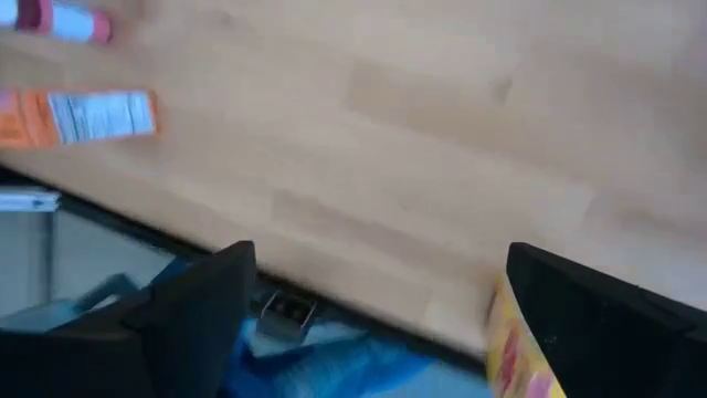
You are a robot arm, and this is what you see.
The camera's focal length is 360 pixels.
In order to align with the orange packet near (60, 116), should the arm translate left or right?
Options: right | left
left
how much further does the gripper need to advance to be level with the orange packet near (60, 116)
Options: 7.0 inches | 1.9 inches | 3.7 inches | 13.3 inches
7.0 inches
